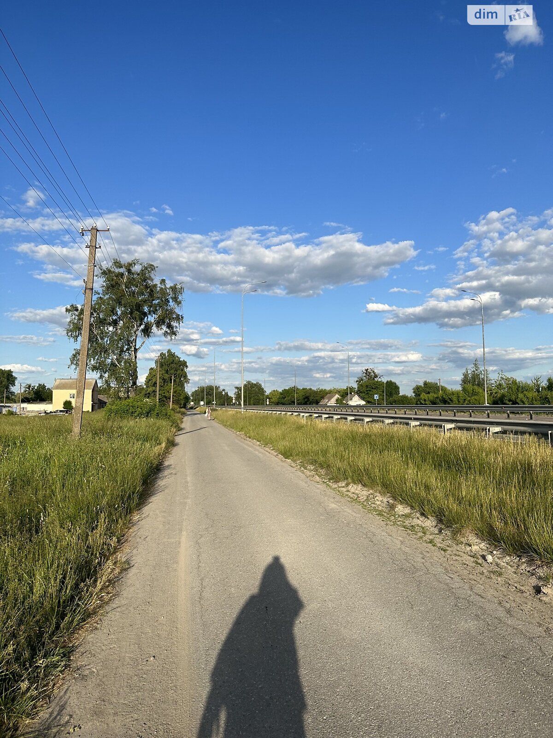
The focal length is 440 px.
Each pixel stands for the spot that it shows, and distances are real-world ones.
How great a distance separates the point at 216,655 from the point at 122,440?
38.5ft

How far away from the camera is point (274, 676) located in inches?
120

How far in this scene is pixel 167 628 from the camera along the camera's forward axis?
383 centimetres

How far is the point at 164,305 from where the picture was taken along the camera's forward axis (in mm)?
41938

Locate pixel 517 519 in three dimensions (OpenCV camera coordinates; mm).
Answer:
(3083, 1921, 5602)

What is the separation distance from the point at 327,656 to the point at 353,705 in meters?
0.55

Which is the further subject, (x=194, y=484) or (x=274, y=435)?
(x=274, y=435)

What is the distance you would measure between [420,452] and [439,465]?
1313mm

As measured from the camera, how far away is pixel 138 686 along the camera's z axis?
120 inches

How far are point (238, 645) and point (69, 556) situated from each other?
2.30 meters

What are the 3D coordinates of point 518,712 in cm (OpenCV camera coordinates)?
(146, 207, 264)

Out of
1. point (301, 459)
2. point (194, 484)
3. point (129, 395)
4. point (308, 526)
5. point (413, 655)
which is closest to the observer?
point (413, 655)

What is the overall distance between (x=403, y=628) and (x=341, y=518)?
11.6ft

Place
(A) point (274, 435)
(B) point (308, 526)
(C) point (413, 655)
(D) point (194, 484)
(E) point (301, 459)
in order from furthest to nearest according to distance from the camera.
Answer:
(A) point (274, 435), (E) point (301, 459), (D) point (194, 484), (B) point (308, 526), (C) point (413, 655)

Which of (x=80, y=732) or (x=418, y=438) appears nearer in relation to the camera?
(x=80, y=732)

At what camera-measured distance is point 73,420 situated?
15469mm

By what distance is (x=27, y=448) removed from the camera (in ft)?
39.6

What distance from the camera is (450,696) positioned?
2793mm

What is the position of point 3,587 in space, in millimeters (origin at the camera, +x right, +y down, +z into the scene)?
(-2541, 2035, 4070)

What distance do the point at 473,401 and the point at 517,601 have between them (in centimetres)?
5377

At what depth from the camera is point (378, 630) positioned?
11.9ft

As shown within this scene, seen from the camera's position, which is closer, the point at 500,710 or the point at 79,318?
the point at 500,710

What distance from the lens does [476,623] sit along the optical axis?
12.2 feet
